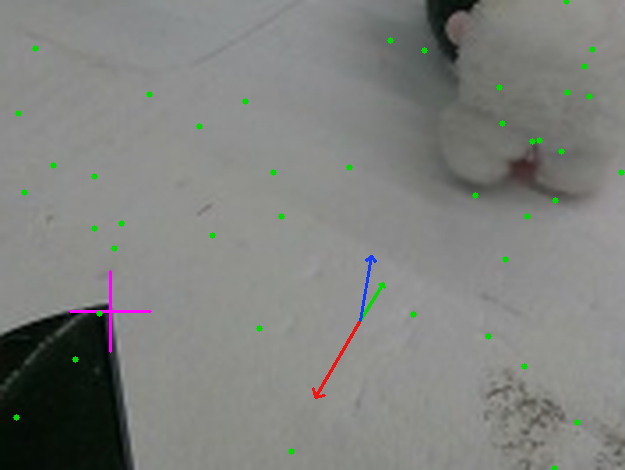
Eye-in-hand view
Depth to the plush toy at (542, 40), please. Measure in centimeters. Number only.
18.0

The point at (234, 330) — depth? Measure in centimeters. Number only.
19.0

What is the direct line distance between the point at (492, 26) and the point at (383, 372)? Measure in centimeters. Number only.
8.7

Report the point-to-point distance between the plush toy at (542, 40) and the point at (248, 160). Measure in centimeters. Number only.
9.6

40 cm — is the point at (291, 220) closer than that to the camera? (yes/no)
Yes

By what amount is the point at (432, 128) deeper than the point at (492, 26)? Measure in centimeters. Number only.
5.4

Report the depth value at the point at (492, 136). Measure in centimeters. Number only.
19.8

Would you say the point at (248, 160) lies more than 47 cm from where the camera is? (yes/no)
No

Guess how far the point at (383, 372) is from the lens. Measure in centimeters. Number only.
17.5

